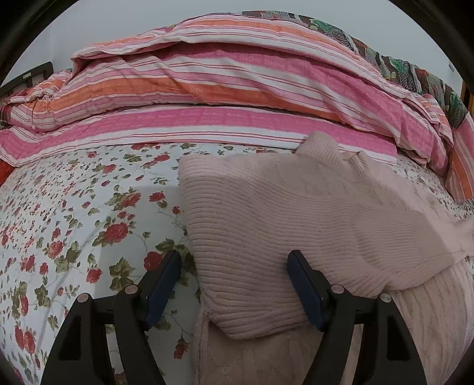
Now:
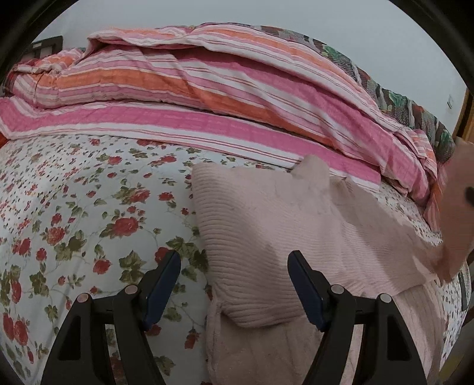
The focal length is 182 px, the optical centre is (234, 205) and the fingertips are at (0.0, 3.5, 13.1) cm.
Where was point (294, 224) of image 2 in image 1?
[299, 210]
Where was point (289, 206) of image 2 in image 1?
[292, 191]
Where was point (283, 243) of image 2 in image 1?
[285, 235]
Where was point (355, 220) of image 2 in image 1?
[374, 197]
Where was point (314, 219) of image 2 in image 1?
[322, 203]
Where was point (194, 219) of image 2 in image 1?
[184, 218]
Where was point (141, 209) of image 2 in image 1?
[131, 213]
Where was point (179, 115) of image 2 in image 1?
[173, 113]
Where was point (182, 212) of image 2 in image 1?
[173, 211]
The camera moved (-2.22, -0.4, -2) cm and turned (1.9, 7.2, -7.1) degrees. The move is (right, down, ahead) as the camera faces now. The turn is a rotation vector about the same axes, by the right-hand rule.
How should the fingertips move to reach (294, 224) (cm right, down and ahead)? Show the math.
In image 1: (299, 210)
Lens distortion: small
With the camera's turn undone = (299, 210) rotated by (-1.9, -7.2, 7.1) degrees = (273, 222)
Disparity in x = 273 - 294 = -21 px
Pixels from centre = 273 - 234 = 39 px
Depth = (focal length × move right - pixels from centre × move ahead) / disparity = (182 × (-2.22) - 39 × (-2)) / (-21) = (-404.04 - (-78)) / (-21) = -326.04 / (-21) = 15.5 cm
Right of the camera ≈ 5.4 cm
Down from the camera ≈ 1.7 cm
Offset = (right, down, depth) - fingertips = (5.4, 1.7, 15.5) - (0.0, 3.5, 13.1) = (5.4, -1.8, 2.4) cm
Between the fingers? no
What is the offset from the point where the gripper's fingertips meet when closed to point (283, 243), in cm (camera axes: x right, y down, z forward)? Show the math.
In image 1: (285, 235)
Lens distortion: small
With the camera's turn undone = (285, 235) rotated by (-1.9, -7.2, 7.1) degrees = (257, 245)
Disparity in x = 257 - 283 = -26 px
Pixels from centre = 257 - 234 = 23 px
Depth = (focal length × move right - pixels from centre × move ahead) / disparity = (182 × (-2.22) - 23 × (-2)) / (-26) = (-404.04 - (-46)) / (-26) = -358.04 / (-26) = 13.8 cm
Right of the camera ≈ 3.9 cm
Down from the camera ≈ 3.0 cm
Offset = (right, down, depth) - fingertips = (3.9, 3.0, 13.8) - (0.0, 3.5, 13.1) = (3.9, -0.5, 0.7) cm
Between the fingers? maybe
